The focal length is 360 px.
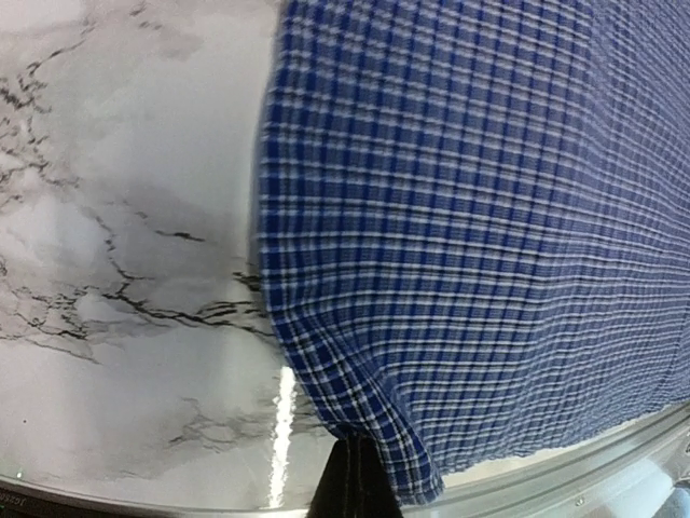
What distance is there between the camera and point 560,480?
0.204 m

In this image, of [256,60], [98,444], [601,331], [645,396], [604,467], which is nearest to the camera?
[256,60]

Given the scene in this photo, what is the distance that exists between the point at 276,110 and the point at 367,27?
0.034 meters

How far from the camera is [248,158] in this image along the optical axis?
3.58 inches

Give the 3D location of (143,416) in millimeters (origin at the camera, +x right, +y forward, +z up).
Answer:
(-72, 105, -52)

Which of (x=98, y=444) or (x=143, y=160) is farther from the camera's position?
(x=98, y=444)

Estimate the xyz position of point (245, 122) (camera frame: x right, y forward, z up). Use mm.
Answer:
(-28, 88, 38)

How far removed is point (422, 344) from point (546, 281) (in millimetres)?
53

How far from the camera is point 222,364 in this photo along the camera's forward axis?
107mm

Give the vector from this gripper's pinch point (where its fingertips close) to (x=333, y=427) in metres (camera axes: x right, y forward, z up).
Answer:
(-0.007, 0.013, 0.003)

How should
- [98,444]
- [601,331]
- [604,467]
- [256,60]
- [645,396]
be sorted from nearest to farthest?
1. [256,60]
2. [98,444]
3. [601,331]
4. [645,396]
5. [604,467]

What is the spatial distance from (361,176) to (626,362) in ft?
0.612

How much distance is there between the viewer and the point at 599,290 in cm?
13.7

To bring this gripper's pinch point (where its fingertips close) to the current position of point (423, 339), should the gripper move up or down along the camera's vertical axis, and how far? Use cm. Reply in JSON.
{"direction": "up", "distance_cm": 2.9}

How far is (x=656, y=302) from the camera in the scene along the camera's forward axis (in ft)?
0.512

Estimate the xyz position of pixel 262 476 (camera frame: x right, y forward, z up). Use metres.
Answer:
(-0.036, 0.126, -0.084)

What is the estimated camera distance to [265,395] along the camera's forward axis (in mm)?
114

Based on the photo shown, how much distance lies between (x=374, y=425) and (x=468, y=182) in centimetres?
7.9

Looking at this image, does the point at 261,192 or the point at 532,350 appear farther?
the point at 532,350

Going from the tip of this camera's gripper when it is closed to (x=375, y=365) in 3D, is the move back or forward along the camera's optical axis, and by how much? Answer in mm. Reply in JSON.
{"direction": "forward", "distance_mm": 22}

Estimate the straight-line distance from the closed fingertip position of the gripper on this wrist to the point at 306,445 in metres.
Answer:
0.040

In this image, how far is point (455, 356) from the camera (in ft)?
0.408

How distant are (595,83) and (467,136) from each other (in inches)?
2.50

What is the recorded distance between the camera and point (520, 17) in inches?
3.56

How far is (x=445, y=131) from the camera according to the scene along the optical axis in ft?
0.326

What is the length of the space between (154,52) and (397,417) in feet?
0.416

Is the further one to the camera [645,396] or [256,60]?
[645,396]
